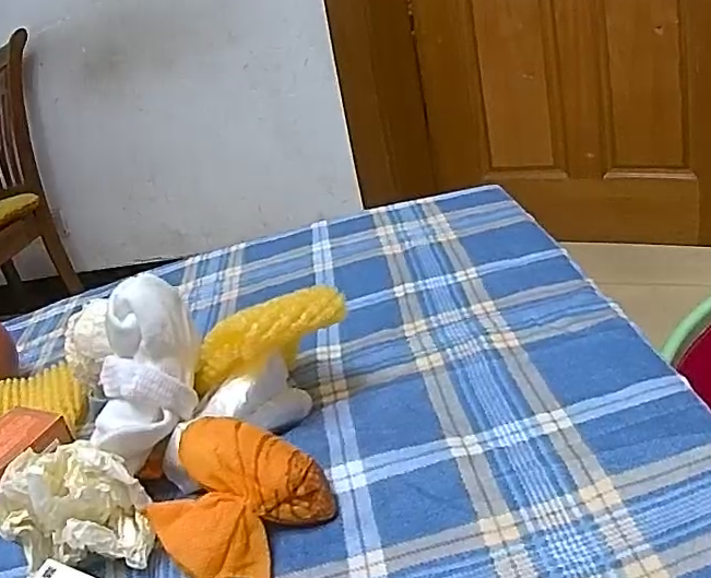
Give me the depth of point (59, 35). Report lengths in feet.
5
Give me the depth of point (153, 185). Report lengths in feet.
6
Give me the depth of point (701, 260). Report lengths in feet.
5
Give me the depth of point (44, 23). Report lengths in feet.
5
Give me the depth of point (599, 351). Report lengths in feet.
1
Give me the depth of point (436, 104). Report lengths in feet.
5
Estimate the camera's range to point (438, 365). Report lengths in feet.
1
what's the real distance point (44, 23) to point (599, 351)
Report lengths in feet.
6
